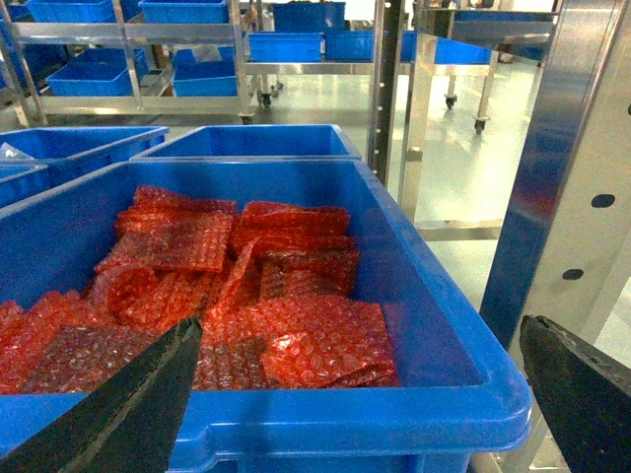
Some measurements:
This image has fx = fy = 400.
The spot at pixel x=83, y=359 has a depth from the camera of 10 inches.
Along the camera's viewing axis, the spot at pixel x=142, y=236 is 19 inches out.
The range from the camera to the spot at pixel x=376, y=102 is 32 inches.
Checking the spot at pixel x=513, y=398 against the spot at pixel x=557, y=315, the one with less depth is the spot at pixel x=513, y=398.
The spot at pixel x=555, y=292 lies at roughly 10 inches from the camera.
Measured in 3D, the distance from the spot at pixel x=513, y=398 to the spot at pixel x=83, y=359 is 10 inches.
The spot at pixel x=229, y=127 is at a depth of 39 inches.
